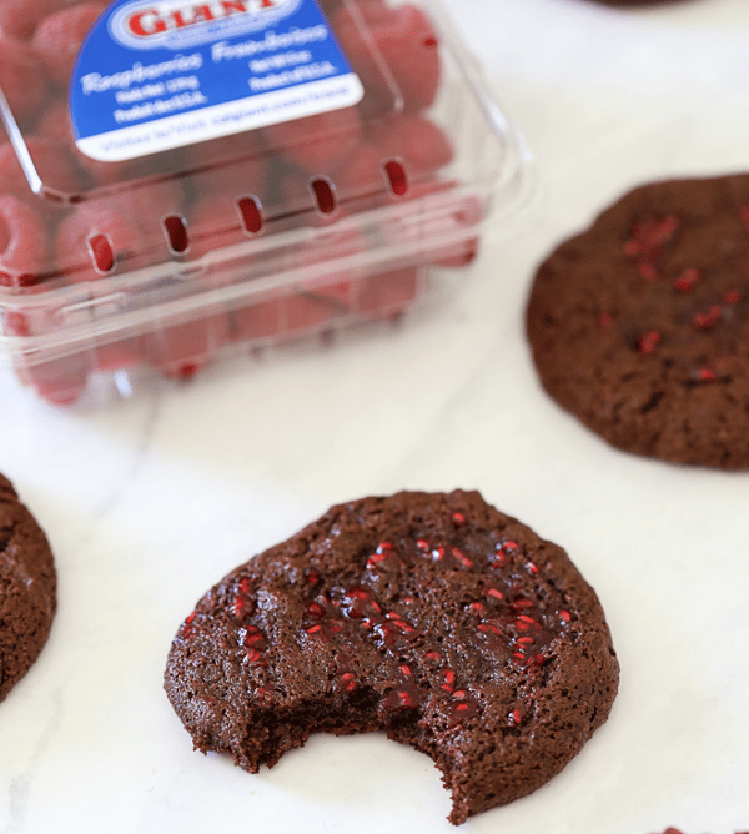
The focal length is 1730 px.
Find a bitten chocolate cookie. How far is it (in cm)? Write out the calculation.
Position in the image: (405, 644)
Edges: (176, 641), (614, 656)
Apparent size = sqrt((614 - 176)^2 + (656 - 641)^2) = 438 px
Real size: about 7.7 cm
Depth = focal length * real size / apparent size = 1730 * 7.7 / 438 = 30.4 cm
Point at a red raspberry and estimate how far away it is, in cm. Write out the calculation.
Position in the image: (117, 231)
Edges: (58, 262), (181, 196)
Apparent size = sqrt((181 - 58)^2 + (262 - 196)^2) = 140 px
Real size: about 2.6 cm
Depth = focal length * real size / apparent size = 1730 * 2.6 / 140 = 32.1 cm
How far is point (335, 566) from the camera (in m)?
0.313
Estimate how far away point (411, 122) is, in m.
0.334
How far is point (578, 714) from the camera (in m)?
0.297
